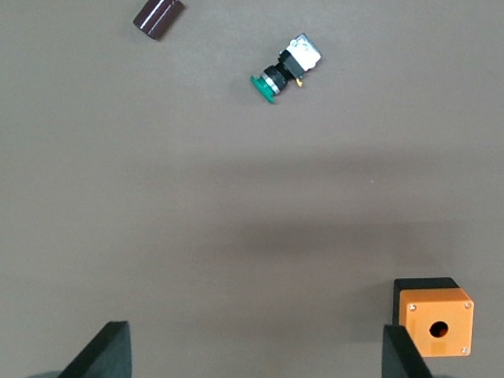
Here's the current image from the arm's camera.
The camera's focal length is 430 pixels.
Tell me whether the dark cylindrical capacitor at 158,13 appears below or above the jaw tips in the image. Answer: above
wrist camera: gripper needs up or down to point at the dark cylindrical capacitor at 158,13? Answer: up
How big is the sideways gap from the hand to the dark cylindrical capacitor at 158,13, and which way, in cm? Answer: left by 12.6 cm
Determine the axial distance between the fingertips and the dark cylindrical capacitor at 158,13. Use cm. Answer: 32.2 cm
